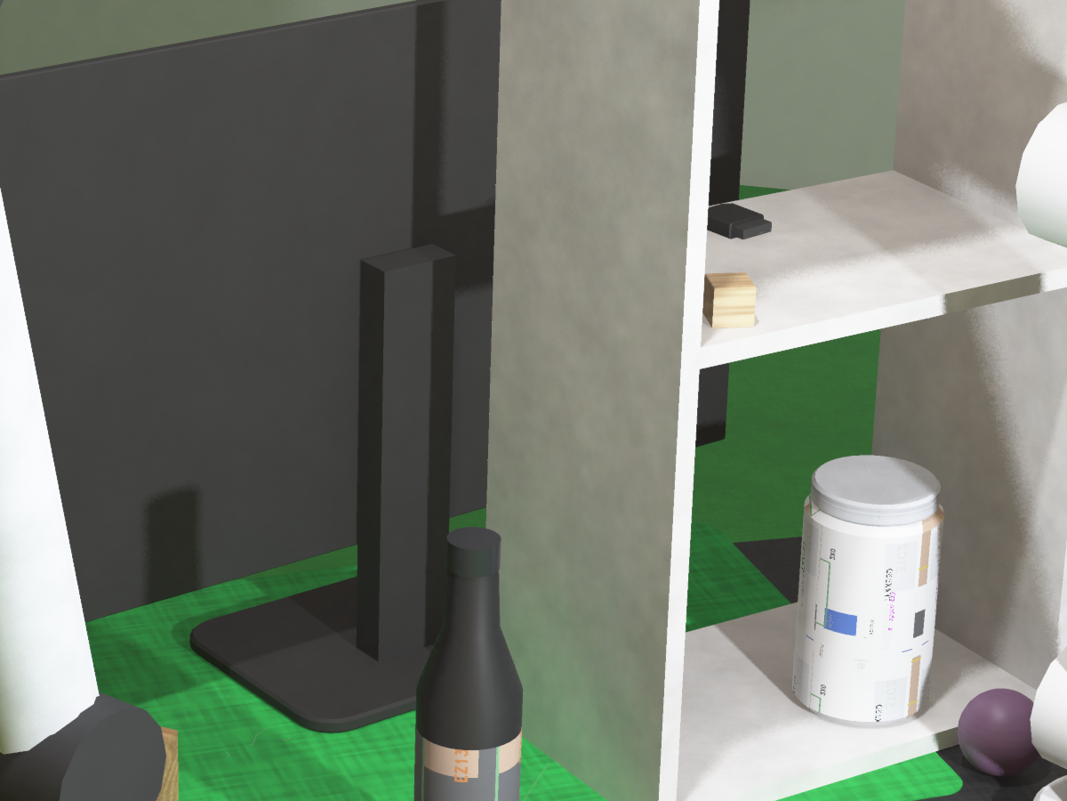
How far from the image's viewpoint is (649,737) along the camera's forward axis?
2.077 meters

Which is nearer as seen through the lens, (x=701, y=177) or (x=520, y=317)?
(x=701, y=177)

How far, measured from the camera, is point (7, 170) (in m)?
2.005

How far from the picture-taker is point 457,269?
88.19 inches

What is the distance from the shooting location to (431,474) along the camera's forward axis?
224.8cm

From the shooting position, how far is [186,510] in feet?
7.108

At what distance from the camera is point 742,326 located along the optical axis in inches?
79.13

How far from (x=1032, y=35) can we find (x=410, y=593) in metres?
0.536

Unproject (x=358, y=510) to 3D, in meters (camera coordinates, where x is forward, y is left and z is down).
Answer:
(2.251, 0.113, 0.071)

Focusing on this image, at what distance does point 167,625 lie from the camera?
2.334 m

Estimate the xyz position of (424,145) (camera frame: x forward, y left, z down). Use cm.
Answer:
(219.0, 6.8, -16.0)

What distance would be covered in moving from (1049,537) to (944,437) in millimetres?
111

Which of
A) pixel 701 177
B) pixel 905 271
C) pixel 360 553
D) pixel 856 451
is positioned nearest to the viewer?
pixel 701 177

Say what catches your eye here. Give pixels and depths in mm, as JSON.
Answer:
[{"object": "bottle", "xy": [469, 685], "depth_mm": 1936}, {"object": "block", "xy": [729, 300], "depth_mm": 2002}]

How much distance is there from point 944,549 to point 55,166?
2.171 feet

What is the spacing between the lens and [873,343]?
4.907 metres

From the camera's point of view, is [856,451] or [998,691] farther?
[856,451]

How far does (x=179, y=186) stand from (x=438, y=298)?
0.667 feet
